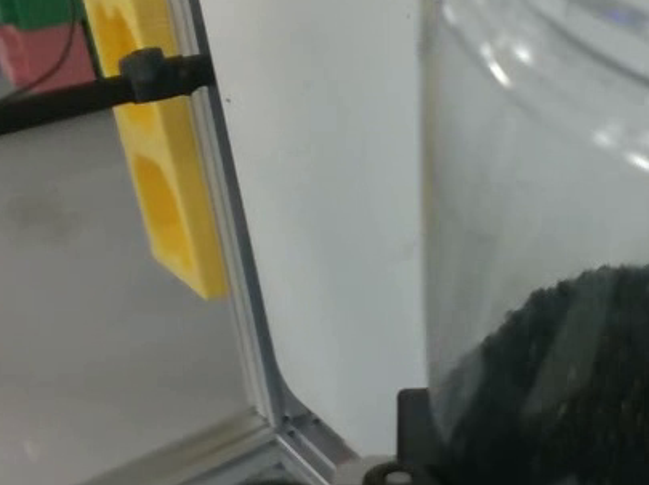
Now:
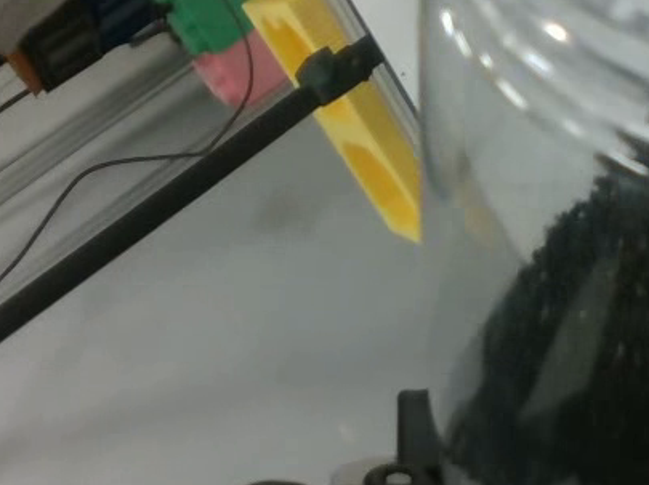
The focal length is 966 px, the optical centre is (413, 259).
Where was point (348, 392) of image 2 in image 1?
[47, 410]
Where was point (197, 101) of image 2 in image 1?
out of view
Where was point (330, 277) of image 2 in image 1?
[68, 289]
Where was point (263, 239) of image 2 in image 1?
[7, 229]
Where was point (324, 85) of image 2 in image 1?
[144, 83]
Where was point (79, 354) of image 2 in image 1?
out of view
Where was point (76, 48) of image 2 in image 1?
out of view
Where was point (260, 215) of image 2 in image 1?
[12, 204]
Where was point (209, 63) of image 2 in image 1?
[10, 37]
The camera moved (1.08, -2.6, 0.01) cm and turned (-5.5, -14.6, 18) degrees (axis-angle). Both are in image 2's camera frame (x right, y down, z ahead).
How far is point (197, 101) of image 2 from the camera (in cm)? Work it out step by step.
Same point in image 1: out of view, so can't triangulate
Estimated depth ≈ 262.0 cm
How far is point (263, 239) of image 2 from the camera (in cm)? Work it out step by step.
Same point in image 1: (7, 229)
Lens distortion: small
Without the rotation = (7, 229) rotated by (5.5, 14.6, -18) degrees = (266, 224)
Disparity in y = 224 - 239 = -15 px
Pixels from centre = 224 - 259 = -35 px
Depth = (focal length × move down - pixels from centre × move ahead) / disparity = (966 × (-2.6) - (-35) × 0.01) / (-15) = (-2511.6 - (-0.35)) / (-15) = -2511.25 / (-15) = 167.4 cm
